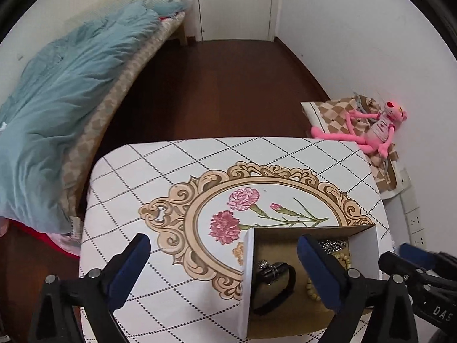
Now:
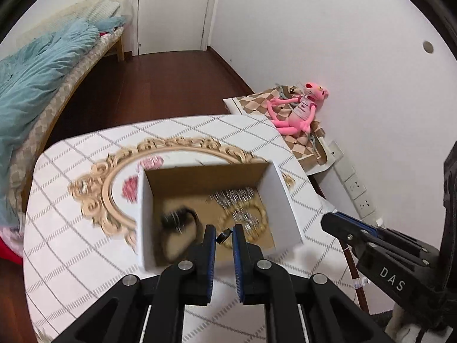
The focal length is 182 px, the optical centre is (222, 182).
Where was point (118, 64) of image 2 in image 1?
[180, 49]
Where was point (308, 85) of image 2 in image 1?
[389, 104]
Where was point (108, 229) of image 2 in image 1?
[192, 270]
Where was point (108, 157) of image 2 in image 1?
[191, 180]
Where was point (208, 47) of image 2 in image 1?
[275, 38]
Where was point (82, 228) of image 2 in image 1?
[158, 262]
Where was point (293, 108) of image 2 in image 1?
[371, 124]
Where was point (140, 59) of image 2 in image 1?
[203, 45]
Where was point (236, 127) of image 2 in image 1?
[333, 159]
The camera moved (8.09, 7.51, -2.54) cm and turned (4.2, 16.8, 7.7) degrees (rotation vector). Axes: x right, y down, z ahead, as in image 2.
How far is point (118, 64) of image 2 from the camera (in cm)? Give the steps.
In image 1: (180, 49)
Lens distortion: too large to triangulate
Depth: about 144.8 cm
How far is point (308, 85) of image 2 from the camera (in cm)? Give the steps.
In image 1: (389, 104)
Lens distortion: too large to triangulate
Depth: about 63.3 cm
